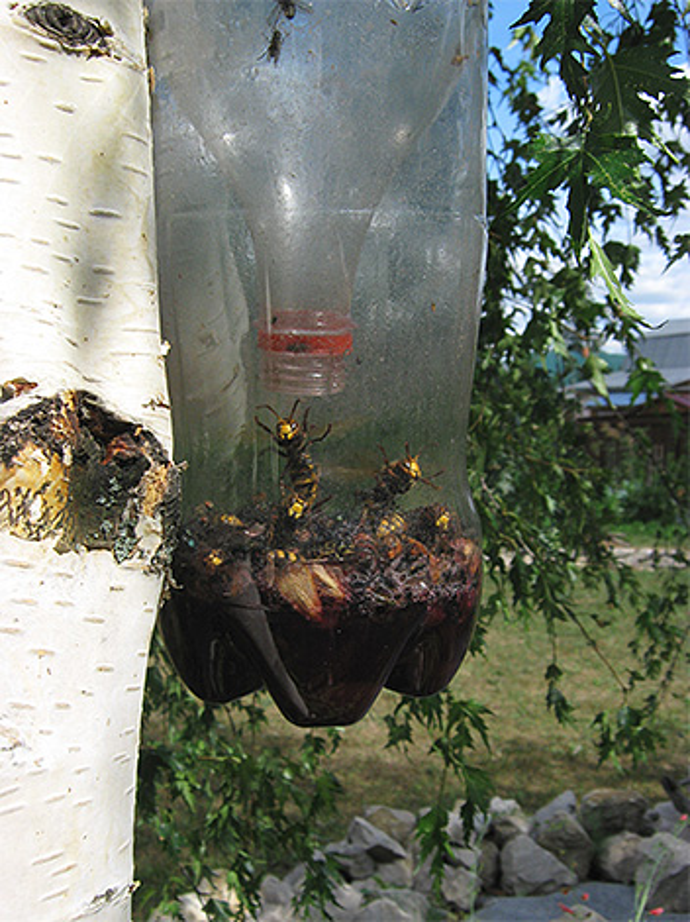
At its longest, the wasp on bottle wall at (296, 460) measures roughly 3.5 centimeters.
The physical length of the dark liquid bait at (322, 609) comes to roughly 9.8 centimeters.
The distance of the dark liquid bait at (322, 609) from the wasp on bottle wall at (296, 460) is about 4.9 centimeters.
